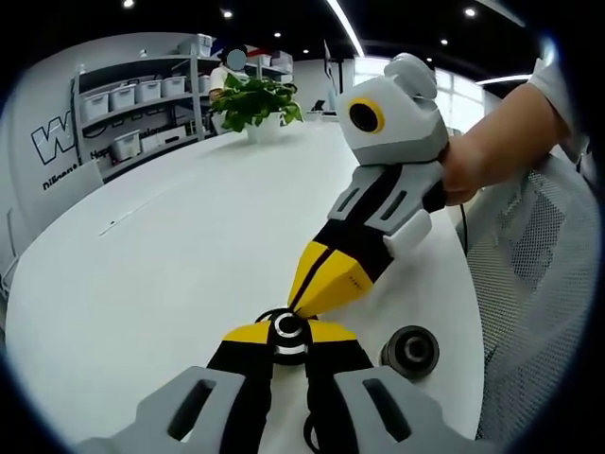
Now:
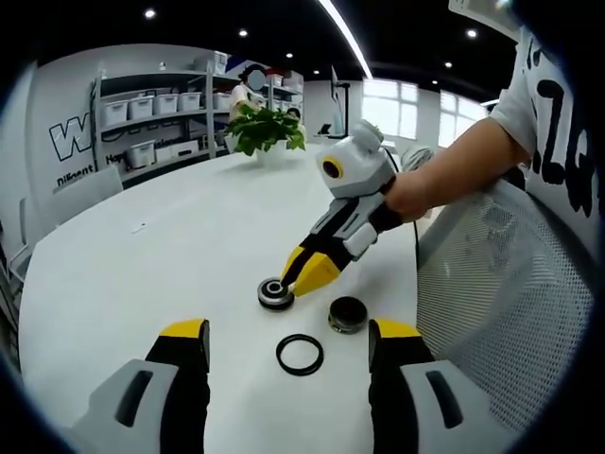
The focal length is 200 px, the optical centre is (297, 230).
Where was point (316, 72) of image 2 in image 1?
[305, 51]
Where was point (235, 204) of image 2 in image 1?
[222, 187]
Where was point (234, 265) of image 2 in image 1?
[220, 278]
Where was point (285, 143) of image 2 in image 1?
[278, 116]
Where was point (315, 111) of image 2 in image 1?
[307, 88]
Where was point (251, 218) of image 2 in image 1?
[243, 203]
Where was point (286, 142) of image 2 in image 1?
[280, 115]
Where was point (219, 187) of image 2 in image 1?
[204, 169]
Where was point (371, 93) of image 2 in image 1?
[363, 70]
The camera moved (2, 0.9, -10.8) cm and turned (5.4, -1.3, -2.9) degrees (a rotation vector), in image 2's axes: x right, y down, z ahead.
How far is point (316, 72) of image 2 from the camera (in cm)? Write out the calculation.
Match in image 1: (305, 51)
Lens distortion: too large to triangulate
Depth by eye: about 419.2 cm
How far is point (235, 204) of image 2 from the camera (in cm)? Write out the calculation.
Match in image 1: (222, 187)
Lens distortion: small
Corrected for the turn = (222, 187) rotated by (-5.4, 1.3, 2.9) degrees = (230, 203)
Shift in x = 230 - 235 = -5 px, too small to triangulate
Depth by eye: about 49.5 cm
